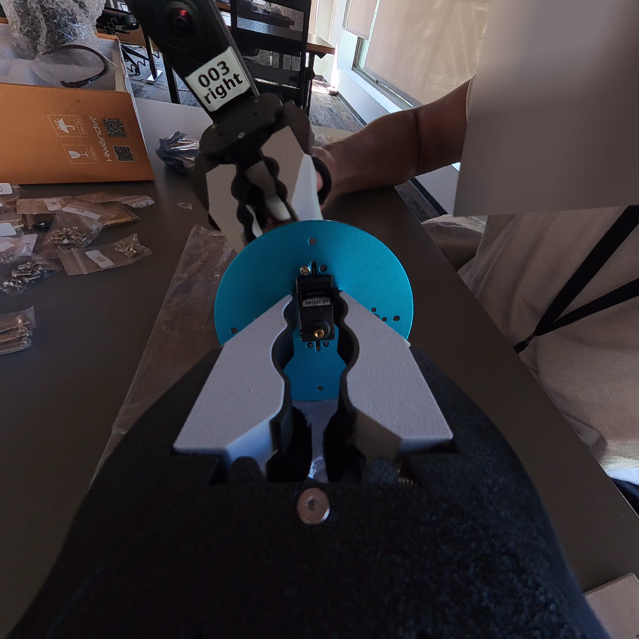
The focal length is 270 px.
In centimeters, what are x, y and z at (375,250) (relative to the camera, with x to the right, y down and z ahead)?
(3.0, -3.8, 14.5)

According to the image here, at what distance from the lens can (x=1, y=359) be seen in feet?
0.559

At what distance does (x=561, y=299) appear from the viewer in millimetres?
302

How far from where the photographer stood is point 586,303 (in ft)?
0.948

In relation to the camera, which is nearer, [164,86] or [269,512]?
[269,512]

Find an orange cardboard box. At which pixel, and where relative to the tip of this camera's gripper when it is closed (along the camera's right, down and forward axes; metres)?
(69,131), offset (-0.251, -0.174, 0.116)

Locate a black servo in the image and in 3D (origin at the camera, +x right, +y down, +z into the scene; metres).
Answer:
(315, 311), at (-0.002, -0.004, 0.143)

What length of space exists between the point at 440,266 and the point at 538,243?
0.371 ft

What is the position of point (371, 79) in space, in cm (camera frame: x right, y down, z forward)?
(70.3, -324.1, 361.9)

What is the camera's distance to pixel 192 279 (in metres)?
0.243

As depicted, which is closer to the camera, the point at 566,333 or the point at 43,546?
the point at 43,546

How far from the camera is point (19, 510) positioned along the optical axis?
128mm

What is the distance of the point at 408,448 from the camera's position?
6.4cm

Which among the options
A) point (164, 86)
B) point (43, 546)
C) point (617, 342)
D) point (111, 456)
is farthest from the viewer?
point (164, 86)

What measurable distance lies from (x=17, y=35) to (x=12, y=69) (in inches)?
4.12

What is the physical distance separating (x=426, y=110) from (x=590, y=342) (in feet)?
1.230

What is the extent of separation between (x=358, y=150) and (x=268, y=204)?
0.237 metres

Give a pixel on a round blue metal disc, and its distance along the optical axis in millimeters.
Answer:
(363, 269), 149 millimeters

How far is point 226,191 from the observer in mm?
179

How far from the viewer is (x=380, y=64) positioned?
3178 mm
